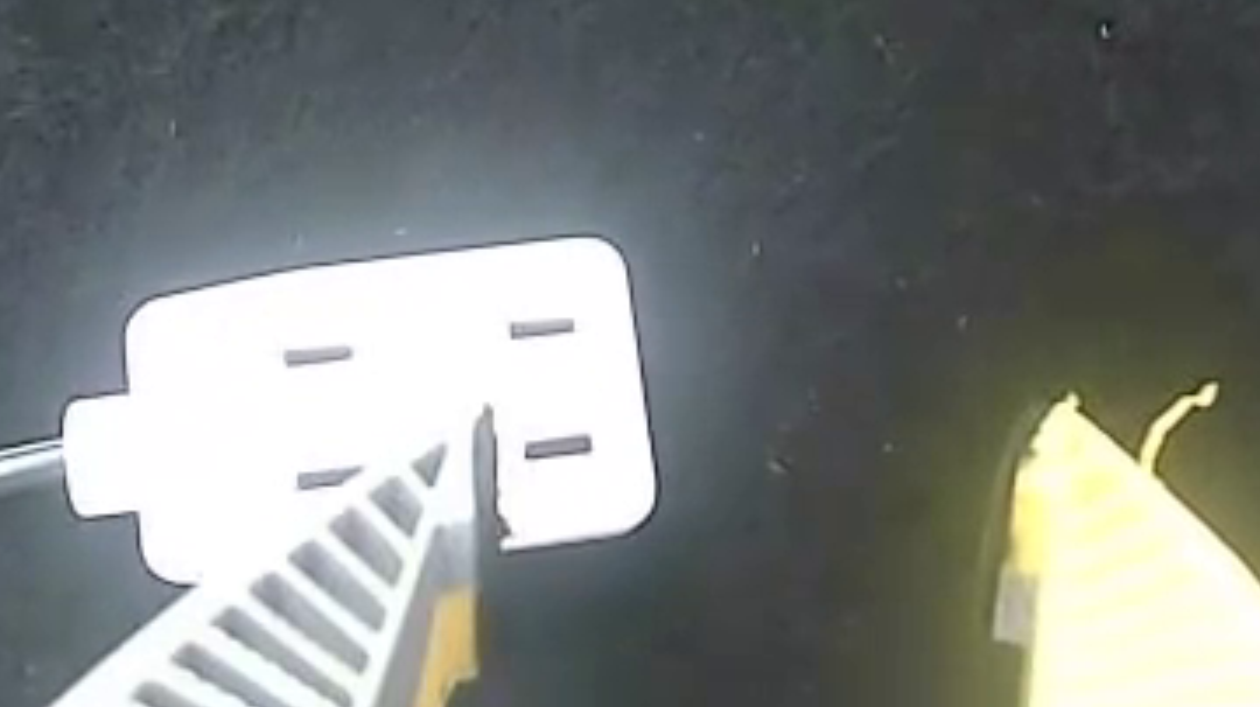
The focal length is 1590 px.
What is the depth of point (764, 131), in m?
0.195
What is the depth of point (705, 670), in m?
0.177
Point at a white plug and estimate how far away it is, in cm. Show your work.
Location: (274, 383)
Opposite edges: (63, 446), (640, 382)
Size in the image = √((640 − 63)² + (446 − 382)²) = 581 px
Real size ≈ 6.0 cm
Depth = focal length × real size ÷ size in the image = 1590 × 6.0 ÷ 581 = 16.4 cm
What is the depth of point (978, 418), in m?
0.190
